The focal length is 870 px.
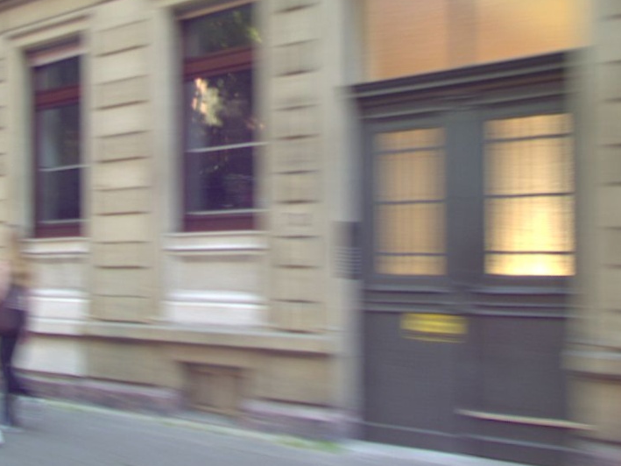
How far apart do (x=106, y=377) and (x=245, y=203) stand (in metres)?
2.12

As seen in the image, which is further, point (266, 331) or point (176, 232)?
point (176, 232)

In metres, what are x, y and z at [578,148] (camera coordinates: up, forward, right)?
(0.53, 5.96, 1.72)

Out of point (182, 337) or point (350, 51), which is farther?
point (182, 337)

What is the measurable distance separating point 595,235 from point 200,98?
3935 mm

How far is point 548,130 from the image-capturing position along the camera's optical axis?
6124 mm

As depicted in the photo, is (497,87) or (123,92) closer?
(497,87)

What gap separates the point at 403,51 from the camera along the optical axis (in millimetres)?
7963

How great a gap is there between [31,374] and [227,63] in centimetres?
309

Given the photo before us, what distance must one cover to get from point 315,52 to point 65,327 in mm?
3628

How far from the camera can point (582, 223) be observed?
5.88 meters

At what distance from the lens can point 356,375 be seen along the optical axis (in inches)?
267

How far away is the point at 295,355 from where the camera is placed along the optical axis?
6.88 meters

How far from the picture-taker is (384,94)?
6.66 m

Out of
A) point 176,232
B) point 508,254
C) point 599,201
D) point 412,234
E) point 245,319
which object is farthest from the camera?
point 176,232

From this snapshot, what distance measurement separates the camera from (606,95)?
18.5ft

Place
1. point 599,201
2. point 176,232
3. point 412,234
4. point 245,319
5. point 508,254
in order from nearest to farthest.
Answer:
point 599,201, point 508,254, point 412,234, point 245,319, point 176,232

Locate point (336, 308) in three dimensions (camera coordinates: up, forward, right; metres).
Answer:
(-0.56, 6.67, 0.18)

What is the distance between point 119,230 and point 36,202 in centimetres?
166

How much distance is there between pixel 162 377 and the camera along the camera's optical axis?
7648 millimetres

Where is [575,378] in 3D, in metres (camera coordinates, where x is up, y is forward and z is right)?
(-0.92, 5.85, 1.68)

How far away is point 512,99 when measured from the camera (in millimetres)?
6217

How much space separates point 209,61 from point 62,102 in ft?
6.80
